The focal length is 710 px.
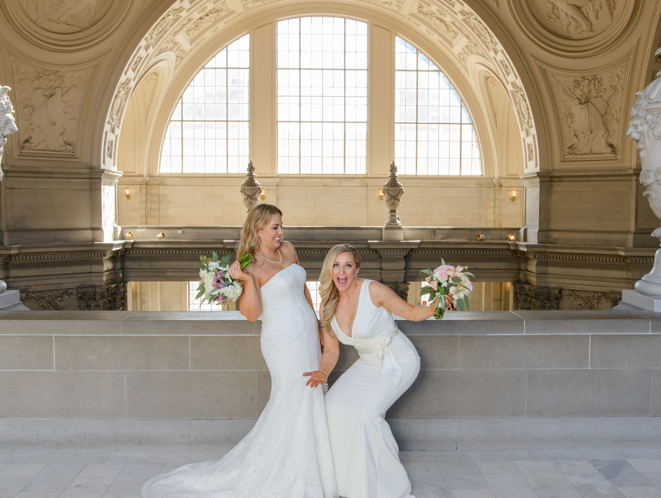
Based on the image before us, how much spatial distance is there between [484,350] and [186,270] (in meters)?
13.1

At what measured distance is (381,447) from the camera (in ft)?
14.9

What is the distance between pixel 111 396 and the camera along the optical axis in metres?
5.59

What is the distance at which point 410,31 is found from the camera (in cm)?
2311

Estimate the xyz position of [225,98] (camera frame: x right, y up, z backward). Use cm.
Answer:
(-347, 495, -2347)

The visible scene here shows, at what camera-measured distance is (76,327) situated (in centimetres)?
558

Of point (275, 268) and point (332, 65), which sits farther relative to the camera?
point (332, 65)

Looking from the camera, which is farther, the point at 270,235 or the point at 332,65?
the point at 332,65

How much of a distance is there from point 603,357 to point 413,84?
19.1m

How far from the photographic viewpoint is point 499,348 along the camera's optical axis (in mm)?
5682

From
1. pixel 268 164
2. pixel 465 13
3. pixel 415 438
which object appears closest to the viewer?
pixel 415 438

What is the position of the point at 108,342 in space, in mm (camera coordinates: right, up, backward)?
(-1748, -734, -5581)

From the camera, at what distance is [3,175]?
1518 centimetres

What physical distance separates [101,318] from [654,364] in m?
4.45

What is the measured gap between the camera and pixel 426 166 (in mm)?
24090

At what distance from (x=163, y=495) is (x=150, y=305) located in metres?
18.2

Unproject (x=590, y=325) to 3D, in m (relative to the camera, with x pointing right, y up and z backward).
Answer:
(2.08, -0.61, -5.77)

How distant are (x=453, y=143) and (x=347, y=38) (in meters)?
4.95

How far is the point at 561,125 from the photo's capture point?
1647 centimetres

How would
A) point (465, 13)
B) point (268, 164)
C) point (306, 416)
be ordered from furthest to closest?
point (268, 164) → point (465, 13) → point (306, 416)

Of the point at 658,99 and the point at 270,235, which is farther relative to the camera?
the point at 658,99

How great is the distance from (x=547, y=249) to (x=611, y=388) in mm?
11167

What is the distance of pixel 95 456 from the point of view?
5424mm
